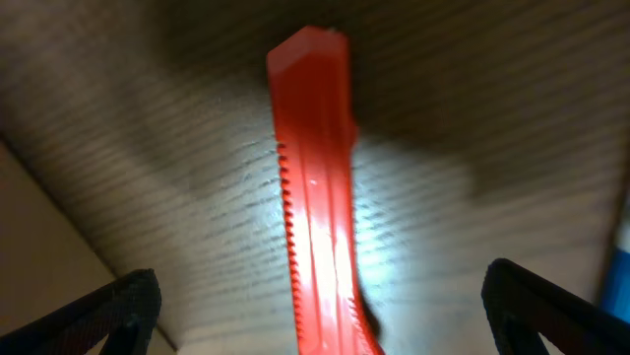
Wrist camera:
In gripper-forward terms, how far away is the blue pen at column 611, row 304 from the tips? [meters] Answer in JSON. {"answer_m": 0.019}
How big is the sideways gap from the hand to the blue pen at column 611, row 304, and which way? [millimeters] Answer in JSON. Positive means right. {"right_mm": 115}
